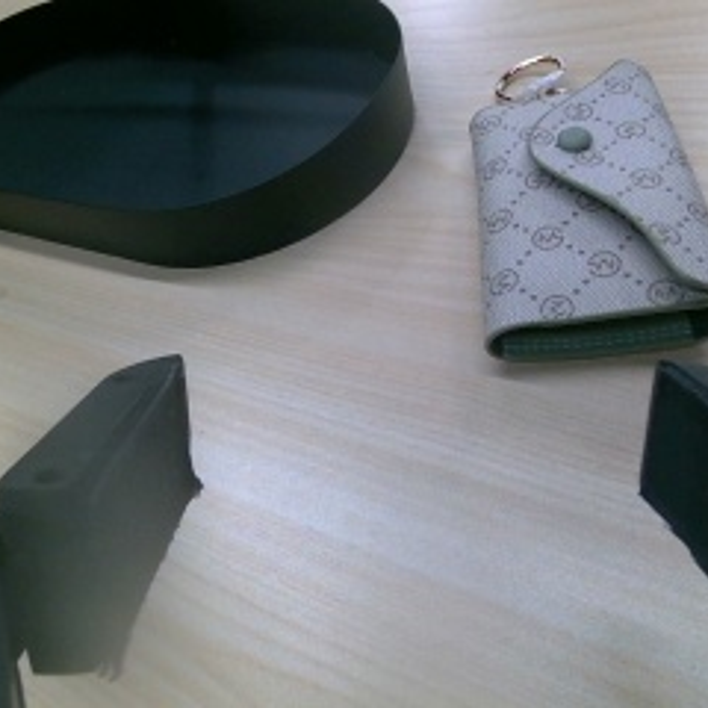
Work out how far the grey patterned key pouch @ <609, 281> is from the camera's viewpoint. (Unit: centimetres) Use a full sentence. The camera sees the grey patterned key pouch @ <609, 281> at a depth of 17.0 cm.
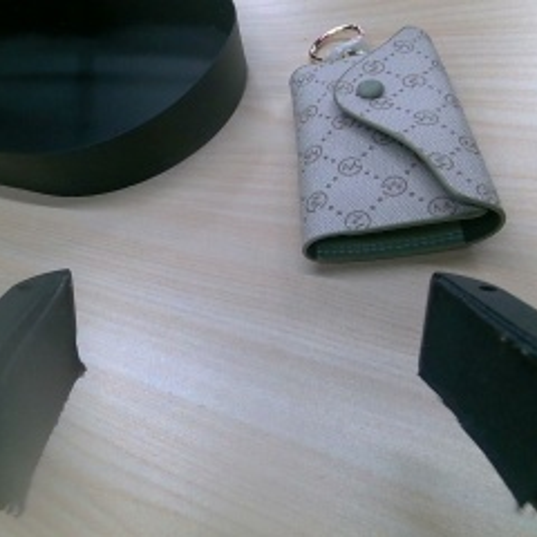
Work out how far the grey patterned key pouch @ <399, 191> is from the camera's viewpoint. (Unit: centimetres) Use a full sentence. The camera sees the grey patterned key pouch @ <399, 191> at a depth of 16.7 cm.
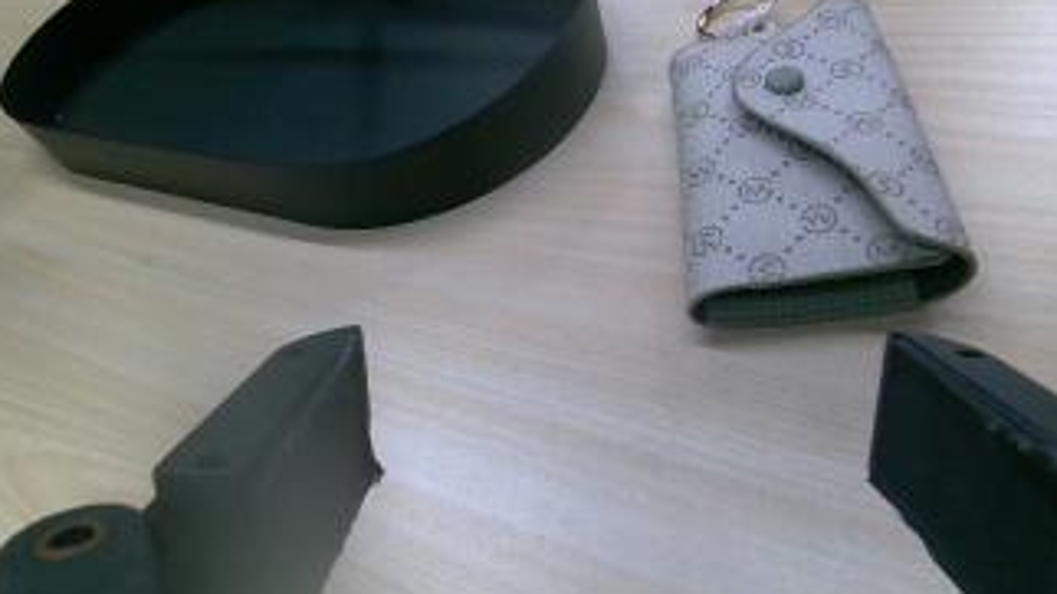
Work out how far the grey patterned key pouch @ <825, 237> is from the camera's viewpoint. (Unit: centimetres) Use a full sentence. The camera sees the grey patterned key pouch @ <825, 237> at a depth of 16.9 cm.
